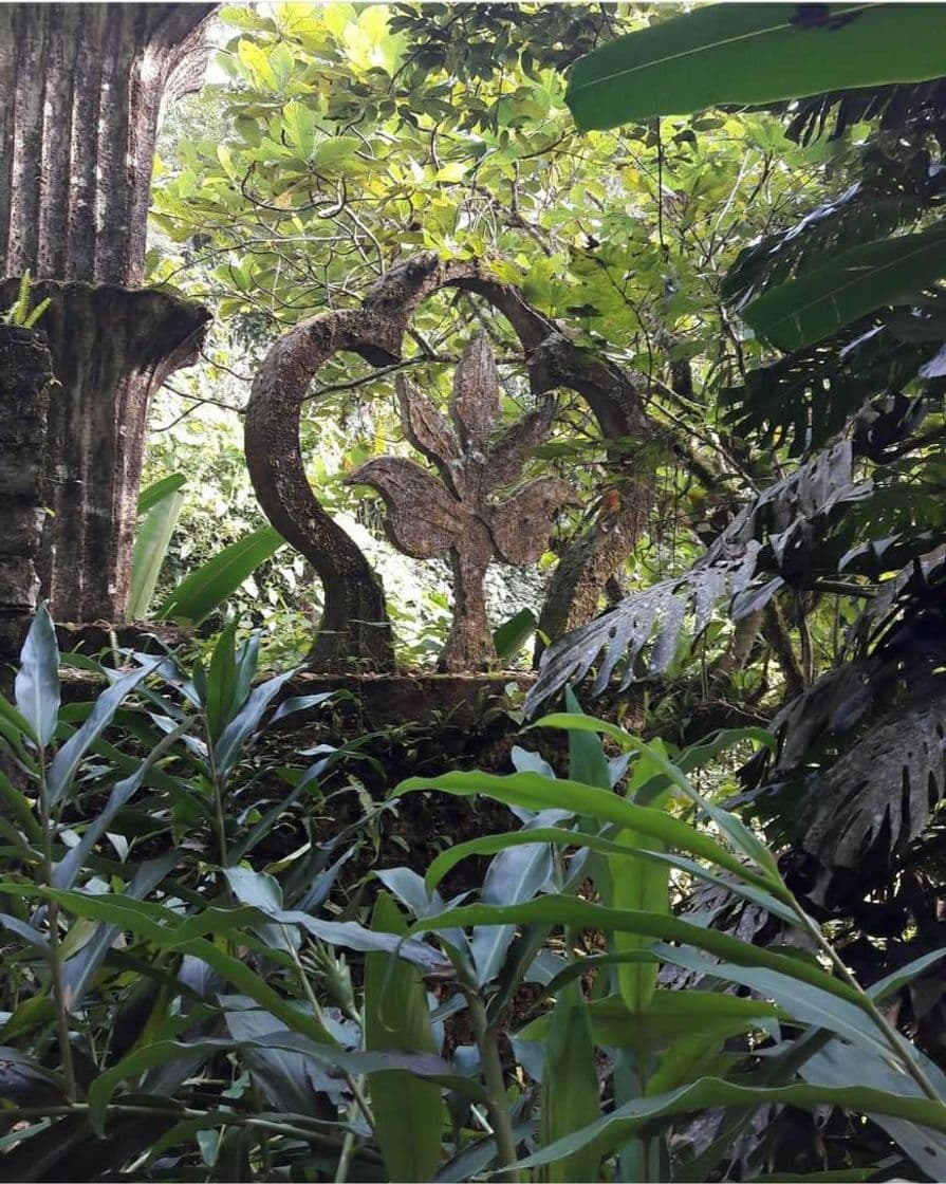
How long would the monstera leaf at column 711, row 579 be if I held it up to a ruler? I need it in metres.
0.606 metres
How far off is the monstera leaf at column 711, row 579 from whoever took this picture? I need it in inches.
81.1 inches
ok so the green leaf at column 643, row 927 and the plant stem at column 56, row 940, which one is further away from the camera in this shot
the plant stem
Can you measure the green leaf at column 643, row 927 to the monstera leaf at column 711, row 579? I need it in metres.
0.845 metres
